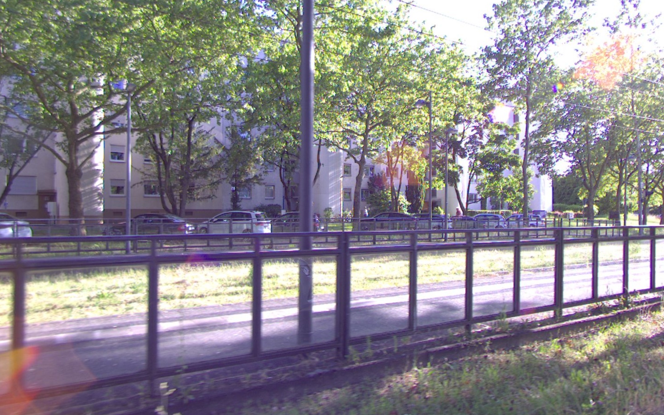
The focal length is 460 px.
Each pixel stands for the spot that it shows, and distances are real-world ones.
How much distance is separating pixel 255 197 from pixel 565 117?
28.8 metres

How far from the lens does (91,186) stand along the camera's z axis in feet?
107

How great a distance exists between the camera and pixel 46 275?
937cm

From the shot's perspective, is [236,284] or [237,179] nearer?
[236,284]

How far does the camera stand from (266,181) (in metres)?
46.9

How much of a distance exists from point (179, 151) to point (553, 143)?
3317cm

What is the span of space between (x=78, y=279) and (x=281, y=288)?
4260mm

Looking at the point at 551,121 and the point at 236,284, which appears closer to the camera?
the point at 236,284

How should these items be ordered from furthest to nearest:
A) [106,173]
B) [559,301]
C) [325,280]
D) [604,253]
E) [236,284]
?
[106,173] → [604,253] → [325,280] → [236,284] → [559,301]

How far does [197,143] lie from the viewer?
38383mm

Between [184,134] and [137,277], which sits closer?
[137,277]

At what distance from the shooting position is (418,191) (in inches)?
2146

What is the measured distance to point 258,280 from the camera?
29.5 ft

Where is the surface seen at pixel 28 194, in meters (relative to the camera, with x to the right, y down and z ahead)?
(-22.95, -0.96, 33.80)

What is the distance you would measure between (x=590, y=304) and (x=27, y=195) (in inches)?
1515

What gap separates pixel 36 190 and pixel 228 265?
30351mm

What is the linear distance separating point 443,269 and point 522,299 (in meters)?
4.31

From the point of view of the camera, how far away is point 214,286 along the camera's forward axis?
8.08 metres

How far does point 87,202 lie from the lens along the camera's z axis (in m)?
32.6

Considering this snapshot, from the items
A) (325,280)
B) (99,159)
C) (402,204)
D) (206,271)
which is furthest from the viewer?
(402,204)

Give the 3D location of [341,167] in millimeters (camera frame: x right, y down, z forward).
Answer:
(986, -4478, 52698)

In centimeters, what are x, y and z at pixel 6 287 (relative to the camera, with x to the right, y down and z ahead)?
(-584, 138, 800)

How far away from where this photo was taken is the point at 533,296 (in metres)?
5.89
